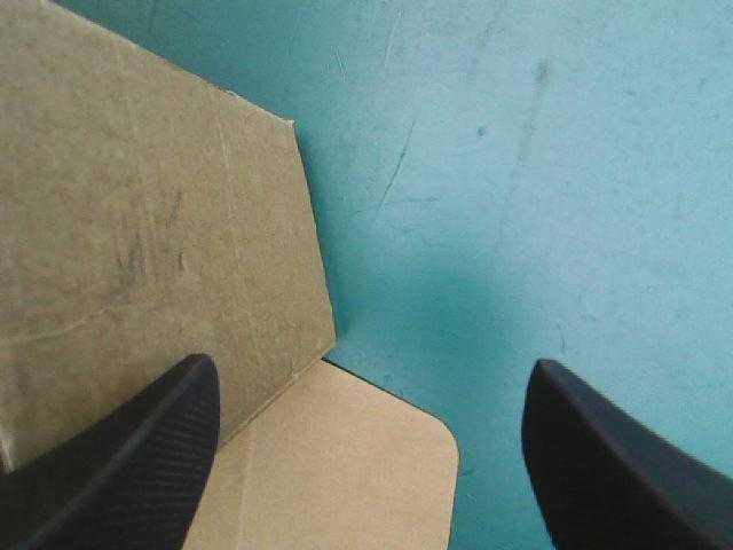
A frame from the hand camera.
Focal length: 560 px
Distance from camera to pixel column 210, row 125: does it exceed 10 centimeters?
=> yep
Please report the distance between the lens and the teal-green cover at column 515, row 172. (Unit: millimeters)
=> roughly 259 millimeters
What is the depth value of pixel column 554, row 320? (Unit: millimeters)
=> roughly 256 millimeters
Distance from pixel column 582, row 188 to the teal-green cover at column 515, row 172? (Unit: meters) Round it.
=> roughly 0.03 meters
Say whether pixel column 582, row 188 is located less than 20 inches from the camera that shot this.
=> yep
